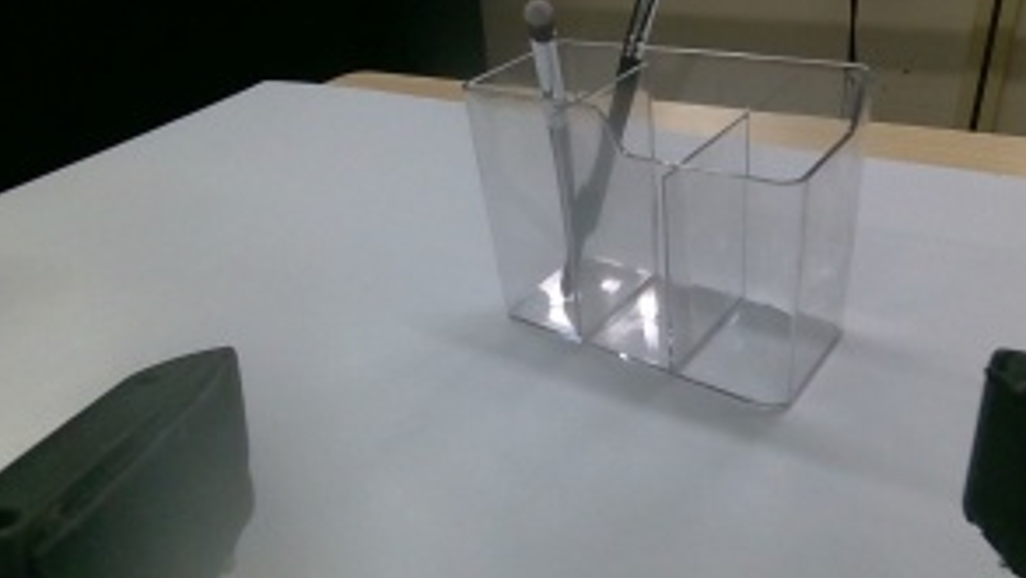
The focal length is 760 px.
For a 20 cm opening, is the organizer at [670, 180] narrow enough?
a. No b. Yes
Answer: b
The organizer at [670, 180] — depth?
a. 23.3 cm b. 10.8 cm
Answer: a
